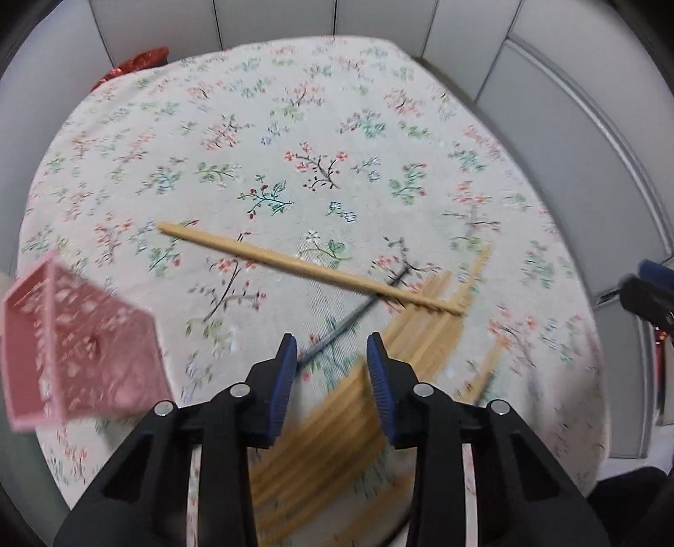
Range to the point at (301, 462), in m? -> 0.126 meters
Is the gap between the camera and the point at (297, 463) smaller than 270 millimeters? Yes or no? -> yes
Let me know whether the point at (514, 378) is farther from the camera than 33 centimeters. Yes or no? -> no
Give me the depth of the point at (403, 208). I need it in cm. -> 19.1 centimeters
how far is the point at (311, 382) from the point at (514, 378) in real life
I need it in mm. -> 148 millimeters
